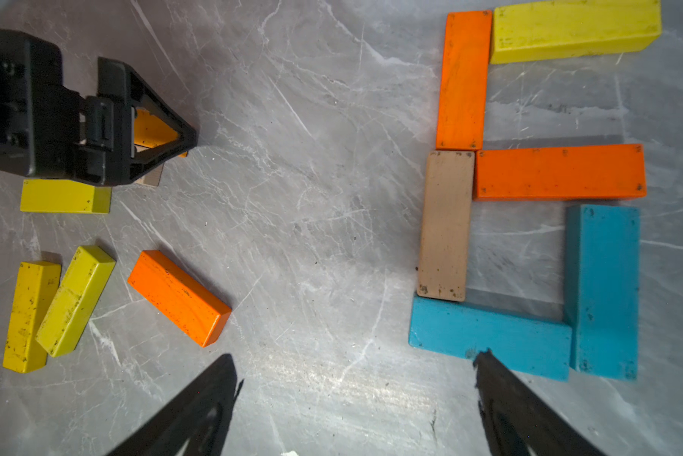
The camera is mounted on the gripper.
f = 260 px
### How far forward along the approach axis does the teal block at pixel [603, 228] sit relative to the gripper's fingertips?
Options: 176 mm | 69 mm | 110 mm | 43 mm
69 mm

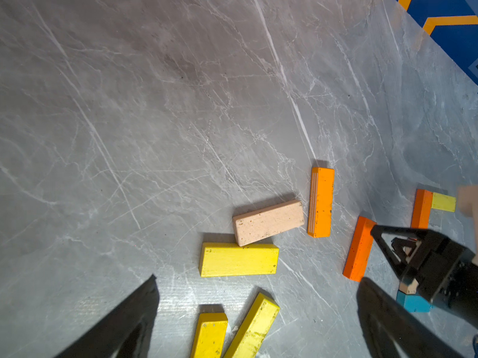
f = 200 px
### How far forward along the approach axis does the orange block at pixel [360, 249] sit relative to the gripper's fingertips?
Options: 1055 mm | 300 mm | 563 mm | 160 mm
160 mm

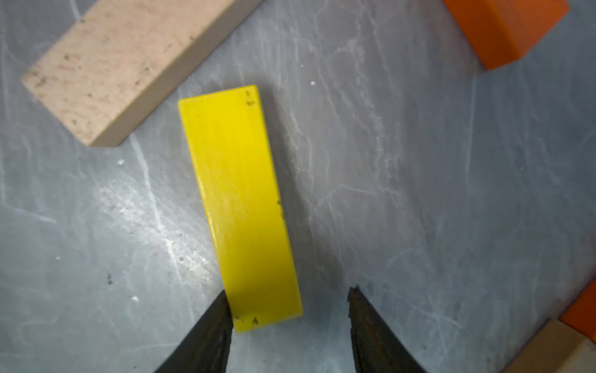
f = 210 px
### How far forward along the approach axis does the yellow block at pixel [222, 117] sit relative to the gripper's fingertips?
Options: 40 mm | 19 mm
19 mm

